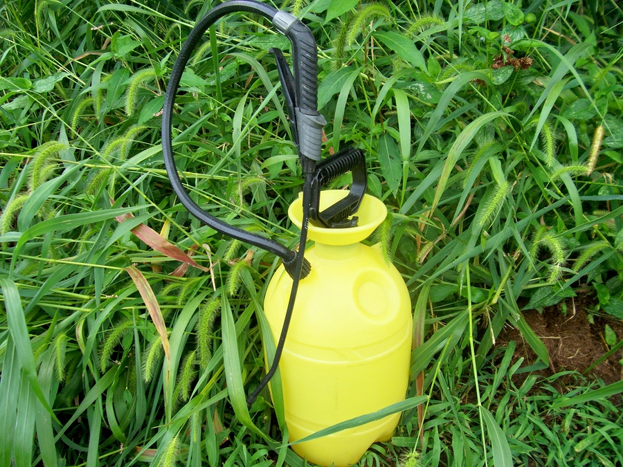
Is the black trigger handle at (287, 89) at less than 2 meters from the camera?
Yep

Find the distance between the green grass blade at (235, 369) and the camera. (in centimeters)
About 96.4 centimeters

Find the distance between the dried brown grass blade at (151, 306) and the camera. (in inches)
About 40.3 inches

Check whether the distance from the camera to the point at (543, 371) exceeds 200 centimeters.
Nope

